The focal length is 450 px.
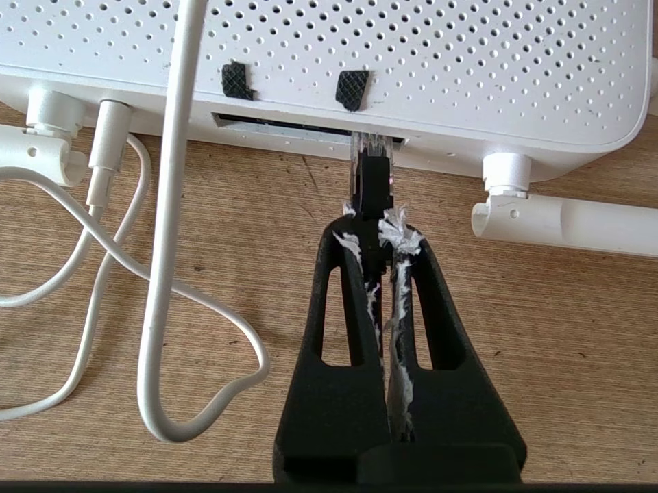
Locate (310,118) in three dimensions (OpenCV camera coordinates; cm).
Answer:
(-0.5, -3.7, 12.8)

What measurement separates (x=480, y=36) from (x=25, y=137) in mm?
134

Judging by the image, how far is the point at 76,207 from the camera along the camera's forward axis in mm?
126

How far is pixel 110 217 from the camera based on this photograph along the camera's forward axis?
15.5 cm

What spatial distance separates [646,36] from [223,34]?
0.402 ft

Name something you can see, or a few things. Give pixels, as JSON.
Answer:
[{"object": "ethernet cable", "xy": [370, 185]}]

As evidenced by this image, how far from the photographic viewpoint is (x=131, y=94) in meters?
0.126

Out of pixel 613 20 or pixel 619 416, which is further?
pixel 619 416

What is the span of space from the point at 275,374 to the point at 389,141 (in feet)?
0.280

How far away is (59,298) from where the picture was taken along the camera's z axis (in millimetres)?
151

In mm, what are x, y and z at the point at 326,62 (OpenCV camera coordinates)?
(-1, -51, 125)

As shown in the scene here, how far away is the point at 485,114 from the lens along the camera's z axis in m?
0.127

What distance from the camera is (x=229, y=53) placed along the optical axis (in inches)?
4.88

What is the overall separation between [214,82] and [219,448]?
115mm

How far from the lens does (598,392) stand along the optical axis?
0.154 m

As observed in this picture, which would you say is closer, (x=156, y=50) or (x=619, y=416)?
(x=156, y=50)

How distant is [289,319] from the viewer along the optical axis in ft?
0.505
